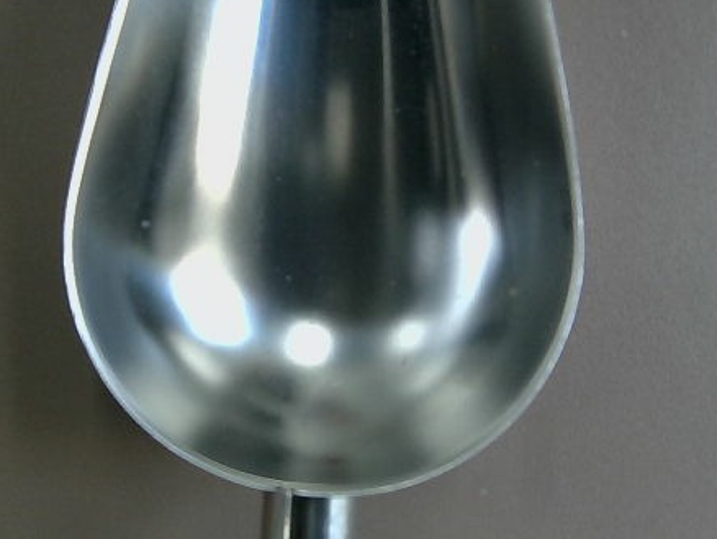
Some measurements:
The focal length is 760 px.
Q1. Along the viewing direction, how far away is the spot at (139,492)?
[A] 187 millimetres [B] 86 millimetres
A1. A

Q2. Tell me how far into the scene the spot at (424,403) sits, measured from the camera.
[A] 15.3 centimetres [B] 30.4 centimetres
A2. A

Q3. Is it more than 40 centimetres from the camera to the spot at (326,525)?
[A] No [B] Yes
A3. A

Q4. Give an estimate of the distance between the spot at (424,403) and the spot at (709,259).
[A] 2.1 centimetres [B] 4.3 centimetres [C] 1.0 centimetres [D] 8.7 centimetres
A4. D

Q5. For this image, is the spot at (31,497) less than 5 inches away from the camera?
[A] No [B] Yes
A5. A

